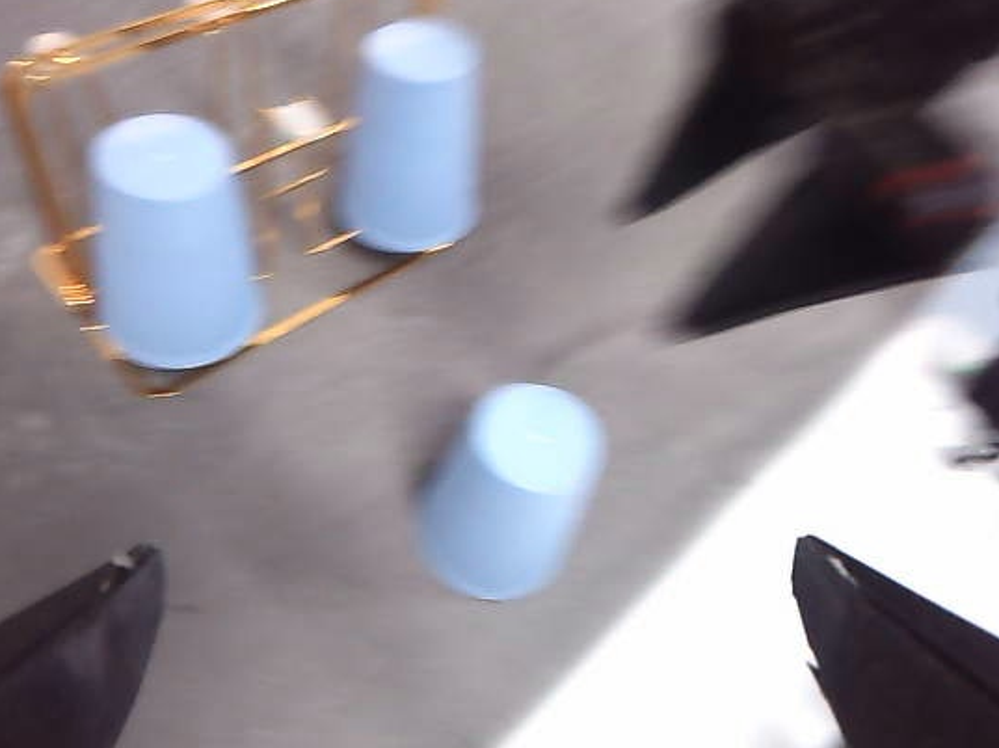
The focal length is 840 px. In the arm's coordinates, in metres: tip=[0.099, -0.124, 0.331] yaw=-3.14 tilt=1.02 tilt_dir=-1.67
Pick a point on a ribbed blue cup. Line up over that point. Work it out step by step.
Ribbed blue cup: pixel (175, 257)
Where the gripper would land: below the image
Gap right in the image ≈ -0.112 m
Gap up in the image ≈ 0.222 m
Image right, in the arm's axes = (cos(yaw), sin(yaw)) = (cos(-3.14), sin(-3.14)) = (-1.000, -0.002)
Image up, in the arm's axes = (-sin(yaw), cos(yaw)) = (0.002, -1.000)
Move = gap right · image right + gap up · image up = -0.112 · (-1.000, -0.002) + 0.222 · (0.002, -1.000) = (0.112, -0.222) m
Target = tip + move = (0.099, -0.124) + (0.112, -0.222) = (0.211, -0.346) m
Length of the move = √(0.112² + (-0.222)²) = 0.249 m
Lined up already (within 0.02 m)? 0.249 ≥ 0.02, so no
